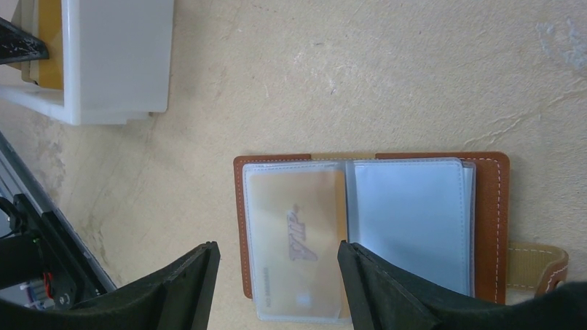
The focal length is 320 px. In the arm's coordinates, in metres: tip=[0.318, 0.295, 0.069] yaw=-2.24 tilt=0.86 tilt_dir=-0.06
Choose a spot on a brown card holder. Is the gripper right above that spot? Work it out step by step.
Brown card holder: at (542, 258)
Going straight down, the gripper lands at: (314, 219)
Offset right in the picture ≈ 0.104 m
Offset up in the picture ≈ -0.007 m
Picture right, in the arm's axes = (cos(yaw), sin(yaw)) = (cos(-2.24), sin(-2.24)) = (-0.620, -0.784)
Picture up, in the arm's axes = (-sin(yaw), cos(yaw)) = (0.784, -0.620)
Move = offset right × picture right + offset up × picture up = 0.104 × (-0.620, -0.784) + (-0.007) × (0.784, -0.620) = (-0.070, -0.077) m
Target = tip + move = (0.318, 0.295) + (-0.070, -0.077) = (0.248, 0.218) m
Length of the move = √((-0.070)² + (-0.077)²) = 0.104 m
Lined up (within 0.02 m)? 0.104 ≥ 0.02, so no
